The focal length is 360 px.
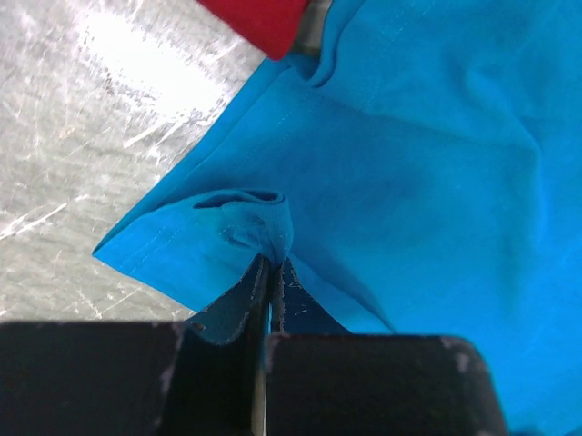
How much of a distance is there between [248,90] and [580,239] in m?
0.20

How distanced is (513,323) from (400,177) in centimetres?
14.7

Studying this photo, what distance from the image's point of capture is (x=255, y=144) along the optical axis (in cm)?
16.4

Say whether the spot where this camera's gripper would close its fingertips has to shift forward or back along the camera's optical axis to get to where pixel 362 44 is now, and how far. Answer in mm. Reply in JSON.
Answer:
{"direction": "back", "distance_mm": 22}

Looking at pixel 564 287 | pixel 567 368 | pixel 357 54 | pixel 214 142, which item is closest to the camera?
pixel 357 54

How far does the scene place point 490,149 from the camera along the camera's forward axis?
0.546 ft

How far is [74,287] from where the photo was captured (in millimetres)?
210

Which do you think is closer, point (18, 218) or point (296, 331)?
point (296, 331)

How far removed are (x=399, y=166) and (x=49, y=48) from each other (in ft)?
0.52

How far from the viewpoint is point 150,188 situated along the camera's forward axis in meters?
0.18

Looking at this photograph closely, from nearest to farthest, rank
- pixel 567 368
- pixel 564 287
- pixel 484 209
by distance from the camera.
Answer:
pixel 484 209 < pixel 564 287 < pixel 567 368

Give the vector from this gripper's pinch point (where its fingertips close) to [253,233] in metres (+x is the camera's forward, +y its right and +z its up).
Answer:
(0.014, -0.011, 0.011)

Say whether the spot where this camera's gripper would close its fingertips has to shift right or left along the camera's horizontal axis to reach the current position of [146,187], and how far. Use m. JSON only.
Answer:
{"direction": "left", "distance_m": 0.065}

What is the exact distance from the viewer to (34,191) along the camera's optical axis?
174 mm

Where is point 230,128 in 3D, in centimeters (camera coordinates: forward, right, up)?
(16.0, -2.7, 4.1)

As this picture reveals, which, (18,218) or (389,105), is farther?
(18,218)

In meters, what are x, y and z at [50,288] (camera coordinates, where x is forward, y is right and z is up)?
(0.210, -0.143, -0.041)

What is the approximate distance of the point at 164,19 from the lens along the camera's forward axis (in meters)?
0.14

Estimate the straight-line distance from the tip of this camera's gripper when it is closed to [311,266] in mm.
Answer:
62

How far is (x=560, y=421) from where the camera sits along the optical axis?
0.32m

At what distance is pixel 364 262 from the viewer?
205 millimetres

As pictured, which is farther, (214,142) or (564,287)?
(564,287)

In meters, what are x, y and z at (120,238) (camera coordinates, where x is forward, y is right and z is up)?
(0.183, -0.088, -0.009)

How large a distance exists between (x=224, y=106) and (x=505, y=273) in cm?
18.8

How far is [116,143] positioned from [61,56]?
39 mm

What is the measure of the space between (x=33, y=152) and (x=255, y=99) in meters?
0.11

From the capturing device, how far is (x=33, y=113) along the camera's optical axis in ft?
0.50
